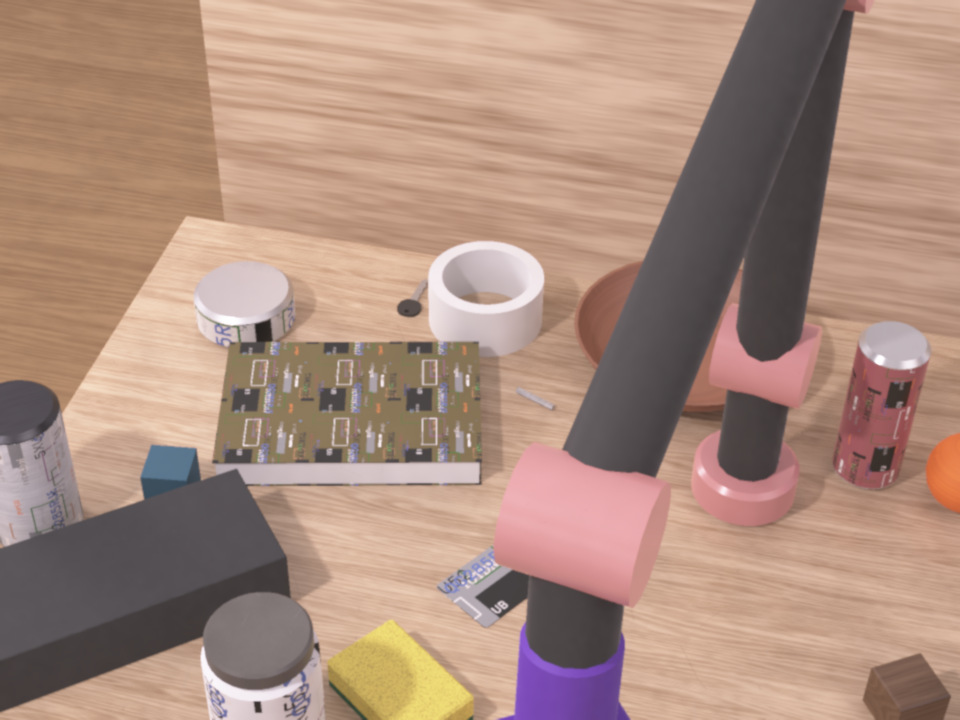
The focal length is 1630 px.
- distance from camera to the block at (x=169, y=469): 4.0 feet
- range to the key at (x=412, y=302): 4.7 feet
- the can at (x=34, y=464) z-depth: 3.8 feet
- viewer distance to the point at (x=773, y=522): 4.1 feet
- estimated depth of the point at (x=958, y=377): 4.5 feet
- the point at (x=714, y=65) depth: 4.7 feet
